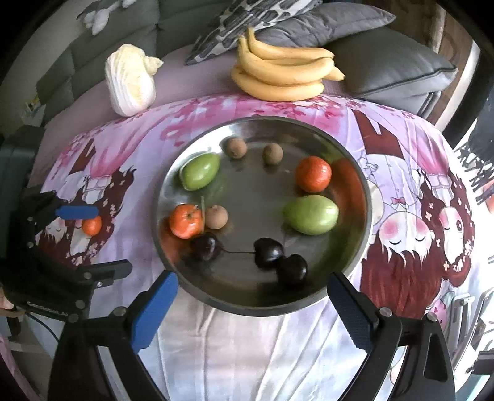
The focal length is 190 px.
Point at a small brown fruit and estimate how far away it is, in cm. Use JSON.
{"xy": [216, 215], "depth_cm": 19.4}
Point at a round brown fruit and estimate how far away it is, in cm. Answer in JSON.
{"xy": [235, 145], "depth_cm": 23.2}
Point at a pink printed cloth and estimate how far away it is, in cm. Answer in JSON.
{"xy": [263, 368], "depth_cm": 14.4}
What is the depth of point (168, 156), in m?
0.258
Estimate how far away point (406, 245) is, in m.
0.172
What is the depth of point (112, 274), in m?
0.125
